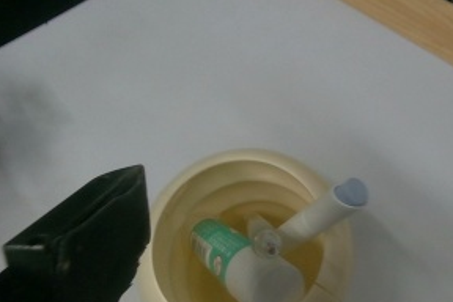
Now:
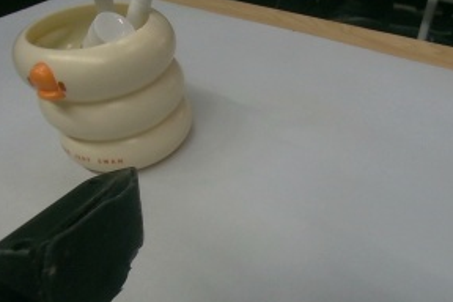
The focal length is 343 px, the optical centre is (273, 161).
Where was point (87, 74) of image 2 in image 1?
out of view
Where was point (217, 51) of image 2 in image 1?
[372, 113]
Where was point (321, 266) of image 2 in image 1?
out of view
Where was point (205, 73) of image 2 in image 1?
[353, 161]
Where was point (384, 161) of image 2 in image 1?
out of view
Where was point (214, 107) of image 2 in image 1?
[363, 242]
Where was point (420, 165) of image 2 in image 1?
out of view
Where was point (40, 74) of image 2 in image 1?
out of view
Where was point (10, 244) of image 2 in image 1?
on the gripper
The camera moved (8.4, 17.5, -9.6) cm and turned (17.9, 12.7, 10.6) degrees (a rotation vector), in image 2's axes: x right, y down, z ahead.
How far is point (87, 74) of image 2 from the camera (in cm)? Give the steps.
Same point in image 1: out of view, so can't triangulate
Depth by eye ≈ 19.9 cm
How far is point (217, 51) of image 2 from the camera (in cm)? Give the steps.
Same point in image 1: (372, 113)
Lens distortion: small
Corrected for the turn = (372, 113) rotated by (-17.9, -12.7, -10.6) degrees = (293, 211)
Parallax in y = 211 - 51 = 160 px
Pixels from centre = 211 - 161 = 50 px
Depth = (focal length × move down - pixels from centre × move ahead) / parallax = (343 × 17.5 - 50 × (-9.6)) / 160 = (6002.5 - (-480)) / 160 = 6482.5 / 160 = 40.5 cm
